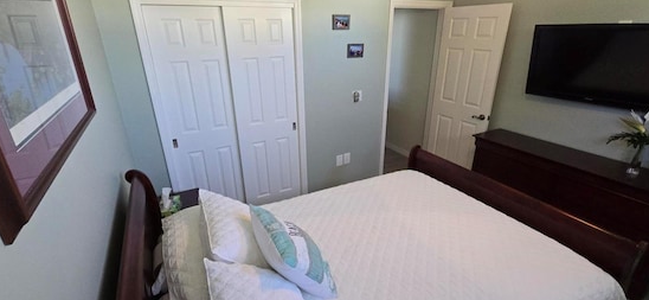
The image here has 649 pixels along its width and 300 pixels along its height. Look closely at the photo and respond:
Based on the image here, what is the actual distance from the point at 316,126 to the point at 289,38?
2.84 ft

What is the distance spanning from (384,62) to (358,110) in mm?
561

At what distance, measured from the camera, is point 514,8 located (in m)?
2.83

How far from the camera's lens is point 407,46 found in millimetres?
4069

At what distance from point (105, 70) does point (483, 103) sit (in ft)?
10.3

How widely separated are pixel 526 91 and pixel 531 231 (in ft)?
5.47

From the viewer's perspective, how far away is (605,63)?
7.44 feet

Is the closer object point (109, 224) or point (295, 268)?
point (295, 268)

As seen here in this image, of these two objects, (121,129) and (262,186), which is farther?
(262,186)

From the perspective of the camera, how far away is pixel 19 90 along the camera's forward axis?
726 millimetres

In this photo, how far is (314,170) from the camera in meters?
3.32

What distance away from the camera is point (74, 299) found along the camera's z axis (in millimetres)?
823

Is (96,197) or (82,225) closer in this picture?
(82,225)

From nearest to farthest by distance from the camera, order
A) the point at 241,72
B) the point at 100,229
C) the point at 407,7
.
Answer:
1. the point at 100,229
2. the point at 241,72
3. the point at 407,7

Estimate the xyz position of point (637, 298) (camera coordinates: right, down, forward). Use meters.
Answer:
(2.10, 0.99, 2.04)

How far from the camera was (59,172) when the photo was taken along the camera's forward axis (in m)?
0.88

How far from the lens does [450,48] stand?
3.29m

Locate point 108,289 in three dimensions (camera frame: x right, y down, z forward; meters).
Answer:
(-0.79, 0.51, 1.16)

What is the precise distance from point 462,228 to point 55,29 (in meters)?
1.96

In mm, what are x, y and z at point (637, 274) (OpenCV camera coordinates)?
(2052, 814, 2003)

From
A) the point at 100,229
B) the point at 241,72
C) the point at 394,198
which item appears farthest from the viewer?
the point at 241,72

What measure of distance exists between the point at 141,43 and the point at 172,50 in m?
0.20

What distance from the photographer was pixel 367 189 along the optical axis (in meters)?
2.17
